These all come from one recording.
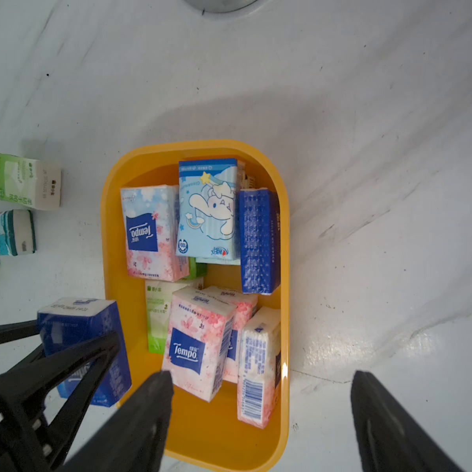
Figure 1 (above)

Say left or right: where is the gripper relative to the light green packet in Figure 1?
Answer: right
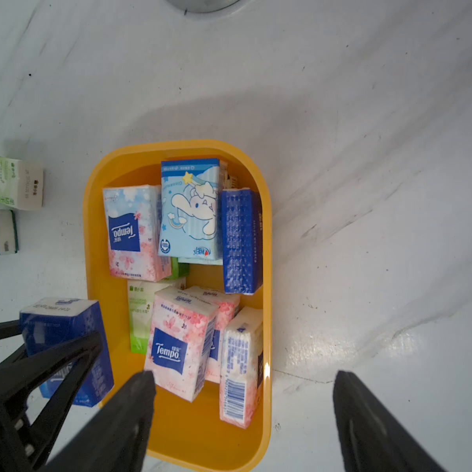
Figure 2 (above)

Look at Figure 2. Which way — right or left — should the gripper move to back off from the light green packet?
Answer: right
